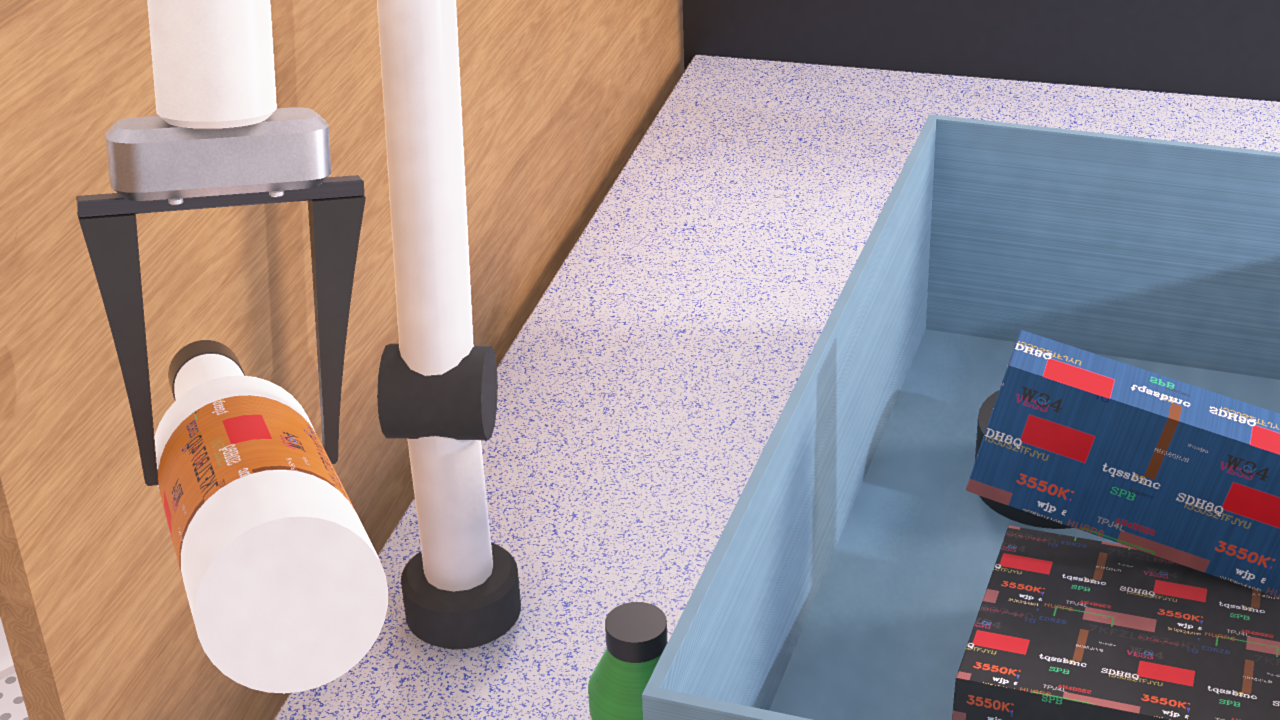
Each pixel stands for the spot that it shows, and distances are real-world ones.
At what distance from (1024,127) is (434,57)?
47.4 cm

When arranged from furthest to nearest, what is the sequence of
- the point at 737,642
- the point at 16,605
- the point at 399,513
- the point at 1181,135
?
the point at 1181,135 → the point at 399,513 → the point at 737,642 → the point at 16,605

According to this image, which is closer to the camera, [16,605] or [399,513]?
[16,605]

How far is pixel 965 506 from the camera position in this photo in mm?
1205

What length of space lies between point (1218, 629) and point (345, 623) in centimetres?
56.3

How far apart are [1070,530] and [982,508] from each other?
5.6cm

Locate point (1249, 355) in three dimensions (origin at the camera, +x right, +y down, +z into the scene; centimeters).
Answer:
(41.7, -0.3, 130.9)

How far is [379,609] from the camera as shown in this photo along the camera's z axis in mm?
605

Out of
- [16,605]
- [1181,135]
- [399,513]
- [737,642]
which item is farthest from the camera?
[1181,135]

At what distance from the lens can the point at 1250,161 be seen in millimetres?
1237

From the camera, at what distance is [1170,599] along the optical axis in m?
1.026

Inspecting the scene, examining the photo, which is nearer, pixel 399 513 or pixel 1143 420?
pixel 1143 420

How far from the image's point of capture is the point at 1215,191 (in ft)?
4.118

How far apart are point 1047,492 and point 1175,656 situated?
115 mm

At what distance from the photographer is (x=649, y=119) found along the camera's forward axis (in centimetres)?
174.8

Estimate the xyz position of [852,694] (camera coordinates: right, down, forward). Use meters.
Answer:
(0.118, 0.186, 1.064)

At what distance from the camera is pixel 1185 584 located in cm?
104.0

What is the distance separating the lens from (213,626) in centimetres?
58.8

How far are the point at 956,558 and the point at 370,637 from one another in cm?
62.1

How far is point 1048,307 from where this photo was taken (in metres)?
1.341

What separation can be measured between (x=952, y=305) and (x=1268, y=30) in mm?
497

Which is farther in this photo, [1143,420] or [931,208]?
[931,208]

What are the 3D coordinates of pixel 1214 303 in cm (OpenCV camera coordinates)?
(38.9, -3.8, 129.8)
